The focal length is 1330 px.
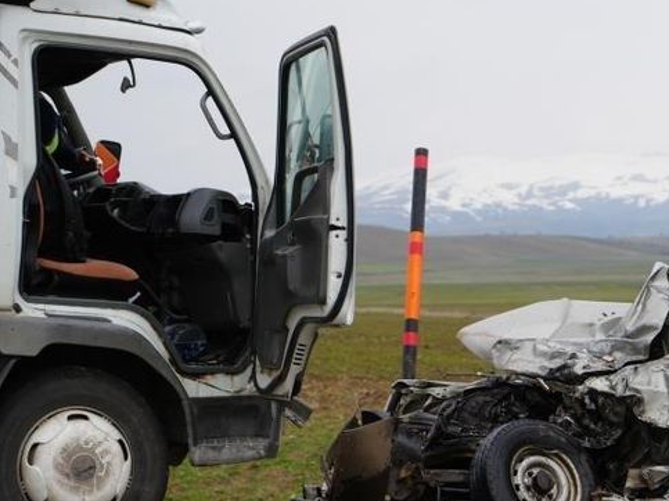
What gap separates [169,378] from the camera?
264 inches

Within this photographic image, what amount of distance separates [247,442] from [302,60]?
2079 mm

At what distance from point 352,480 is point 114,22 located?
2663 millimetres

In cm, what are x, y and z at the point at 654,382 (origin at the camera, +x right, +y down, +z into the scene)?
(177, 73, 736)

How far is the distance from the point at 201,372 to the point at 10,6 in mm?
2076

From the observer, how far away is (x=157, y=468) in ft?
21.9

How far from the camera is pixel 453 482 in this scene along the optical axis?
7285 millimetres

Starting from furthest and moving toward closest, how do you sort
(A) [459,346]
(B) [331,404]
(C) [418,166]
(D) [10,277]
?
(A) [459,346] → (B) [331,404] → (C) [418,166] → (D) [10,277]

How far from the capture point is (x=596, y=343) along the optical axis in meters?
7.97

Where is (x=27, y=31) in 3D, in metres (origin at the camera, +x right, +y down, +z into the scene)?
(-1.50, -1.07, 6.51)

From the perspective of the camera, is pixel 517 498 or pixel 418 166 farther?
pixel 418 166

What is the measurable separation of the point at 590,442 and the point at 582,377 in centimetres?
40

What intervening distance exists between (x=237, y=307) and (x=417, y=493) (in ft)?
4.77

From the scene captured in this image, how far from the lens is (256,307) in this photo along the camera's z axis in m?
7.14

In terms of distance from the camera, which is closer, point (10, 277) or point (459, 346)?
point (10, 277)

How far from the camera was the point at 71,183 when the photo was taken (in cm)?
744

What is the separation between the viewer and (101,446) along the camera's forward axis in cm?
648

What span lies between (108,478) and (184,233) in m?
1.38

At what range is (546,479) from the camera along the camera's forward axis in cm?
704

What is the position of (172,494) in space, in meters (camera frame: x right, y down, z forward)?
(-1.06, 1.60, 8.74)

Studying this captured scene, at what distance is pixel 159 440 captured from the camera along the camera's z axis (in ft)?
22.1

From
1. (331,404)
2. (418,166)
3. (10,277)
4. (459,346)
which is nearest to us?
(10,277)

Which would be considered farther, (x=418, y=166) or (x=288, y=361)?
(x=418, y=166)
